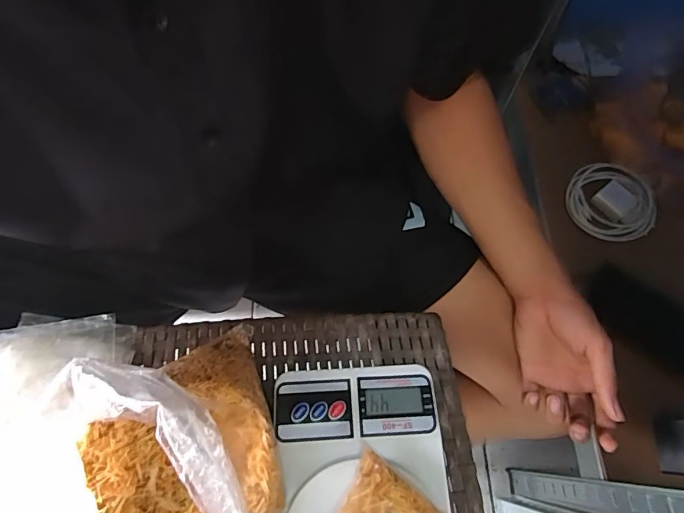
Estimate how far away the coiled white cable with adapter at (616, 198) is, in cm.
61.1
